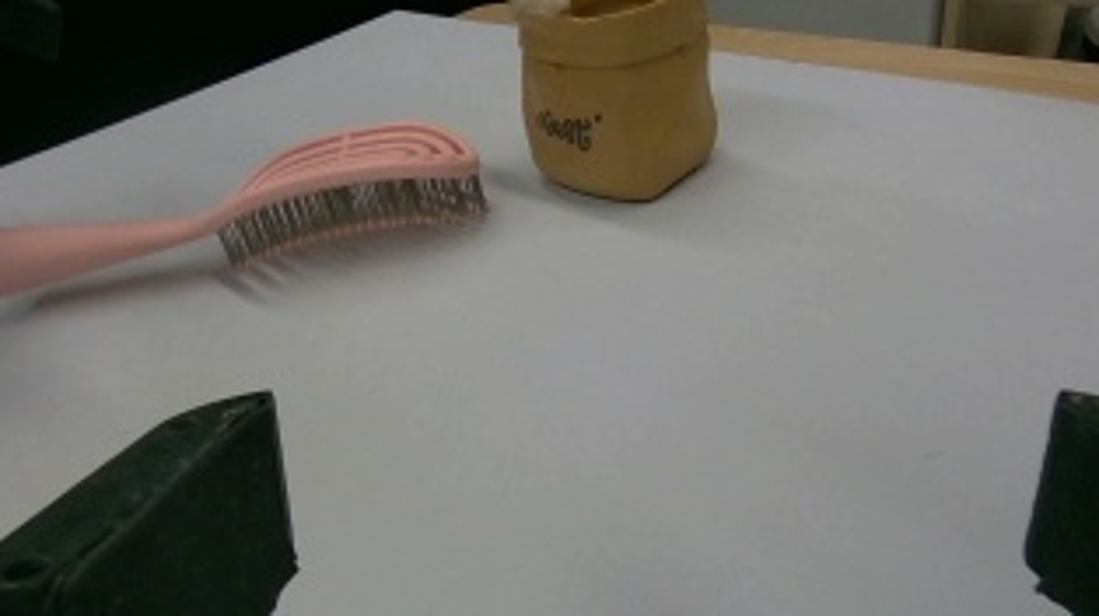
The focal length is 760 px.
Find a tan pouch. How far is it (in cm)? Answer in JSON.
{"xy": [617, 85], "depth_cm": 28.7}
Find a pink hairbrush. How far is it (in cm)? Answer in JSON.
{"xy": [383, 176], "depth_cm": 31.9}
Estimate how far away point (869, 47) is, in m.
0.46
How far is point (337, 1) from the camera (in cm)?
142.9
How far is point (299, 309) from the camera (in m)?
0.30
